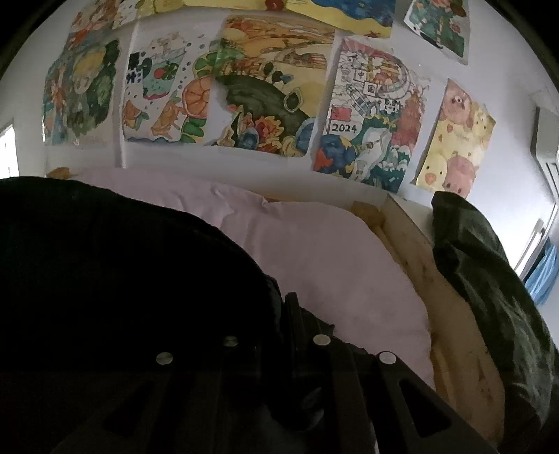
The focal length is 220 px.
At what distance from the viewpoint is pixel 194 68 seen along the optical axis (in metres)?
0.351

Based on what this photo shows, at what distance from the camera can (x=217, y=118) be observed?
1.420ft

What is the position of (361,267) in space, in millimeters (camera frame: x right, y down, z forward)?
(129, 37, 310)

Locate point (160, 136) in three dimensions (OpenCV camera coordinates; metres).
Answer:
(-0.295, -0.270, 0.440)

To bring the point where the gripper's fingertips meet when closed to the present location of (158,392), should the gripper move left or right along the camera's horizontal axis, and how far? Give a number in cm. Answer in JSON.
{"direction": "left", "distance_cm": 3.6}

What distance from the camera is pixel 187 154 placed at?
48.0 centimetres

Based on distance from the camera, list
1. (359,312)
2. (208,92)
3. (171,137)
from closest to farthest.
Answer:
(359,312) → (208,92) → (171,137)

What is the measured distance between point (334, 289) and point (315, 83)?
430 millimetres

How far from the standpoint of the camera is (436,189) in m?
0.507

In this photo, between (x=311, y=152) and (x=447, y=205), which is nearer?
(x=447, y=205)

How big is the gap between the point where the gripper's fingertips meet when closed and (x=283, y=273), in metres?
0.189

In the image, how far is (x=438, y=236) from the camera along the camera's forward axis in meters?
0.311

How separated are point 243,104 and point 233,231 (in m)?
0.296

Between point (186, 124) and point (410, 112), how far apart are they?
55.8 centimetres

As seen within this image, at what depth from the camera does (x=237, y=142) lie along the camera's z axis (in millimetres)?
473

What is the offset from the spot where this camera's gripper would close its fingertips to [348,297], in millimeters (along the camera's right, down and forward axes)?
(95, 37, 142)

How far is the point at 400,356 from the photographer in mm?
204

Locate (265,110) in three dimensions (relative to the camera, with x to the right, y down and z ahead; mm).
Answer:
(-27, -300, 424)

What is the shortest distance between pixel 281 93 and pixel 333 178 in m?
0.247

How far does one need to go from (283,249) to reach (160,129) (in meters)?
0.429

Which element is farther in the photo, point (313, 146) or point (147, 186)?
point (313, 146)

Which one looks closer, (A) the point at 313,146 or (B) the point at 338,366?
(B) the point at 338,366

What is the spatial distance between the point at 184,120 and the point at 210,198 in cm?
21.7

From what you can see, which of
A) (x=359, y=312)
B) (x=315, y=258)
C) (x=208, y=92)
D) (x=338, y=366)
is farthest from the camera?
(x=208, y=92)

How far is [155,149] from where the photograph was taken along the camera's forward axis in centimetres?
46.6

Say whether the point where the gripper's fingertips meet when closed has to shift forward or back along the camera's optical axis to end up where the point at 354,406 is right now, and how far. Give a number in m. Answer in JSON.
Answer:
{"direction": "back", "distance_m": 0.085}

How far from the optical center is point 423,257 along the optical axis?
32.7 centimetres
